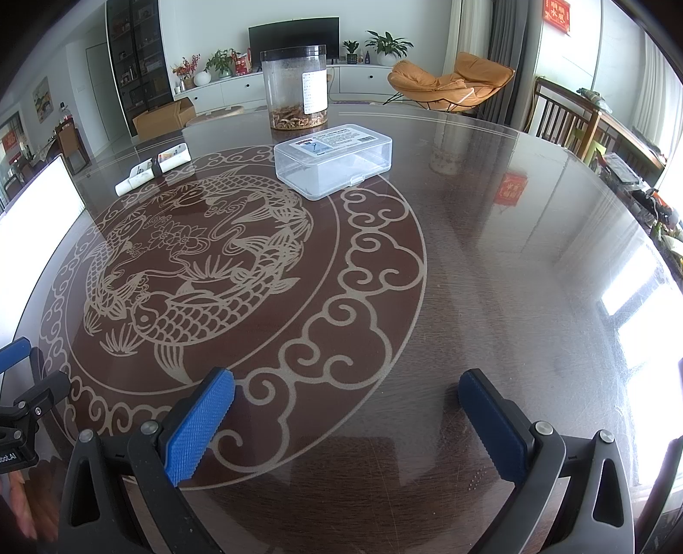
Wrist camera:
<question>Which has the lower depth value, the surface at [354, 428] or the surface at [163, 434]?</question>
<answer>the surface at [163, 434]</answer>
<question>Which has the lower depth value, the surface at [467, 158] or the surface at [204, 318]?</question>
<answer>the surface at [204, 318]</answer>
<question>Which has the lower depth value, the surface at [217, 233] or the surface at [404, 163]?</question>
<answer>the surface at [217, 233]</answer>
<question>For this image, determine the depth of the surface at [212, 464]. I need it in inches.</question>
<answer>3.3in</answer>
